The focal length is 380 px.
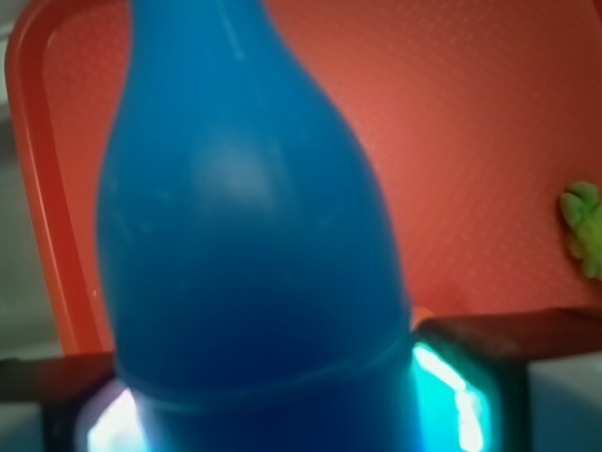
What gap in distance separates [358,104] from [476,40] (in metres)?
0.09

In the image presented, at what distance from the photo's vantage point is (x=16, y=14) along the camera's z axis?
0.24 metres

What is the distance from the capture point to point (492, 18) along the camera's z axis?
0.24 meters

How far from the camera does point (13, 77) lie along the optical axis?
23.4cm

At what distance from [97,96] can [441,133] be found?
0.22m

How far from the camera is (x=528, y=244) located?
24.2cm

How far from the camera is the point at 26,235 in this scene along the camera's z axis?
244mm

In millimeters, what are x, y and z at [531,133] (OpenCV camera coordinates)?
(149, -60, 243)

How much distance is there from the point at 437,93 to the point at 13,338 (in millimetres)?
335

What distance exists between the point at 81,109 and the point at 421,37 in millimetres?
227

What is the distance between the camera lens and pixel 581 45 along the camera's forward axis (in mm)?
245

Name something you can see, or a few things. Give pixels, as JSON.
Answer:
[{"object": "blue bottle", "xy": [248, 251]}]

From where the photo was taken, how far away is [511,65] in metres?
0.24

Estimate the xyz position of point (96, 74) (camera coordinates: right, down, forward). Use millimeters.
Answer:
(-135, -101, 243)

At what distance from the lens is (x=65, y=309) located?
228 millimetres
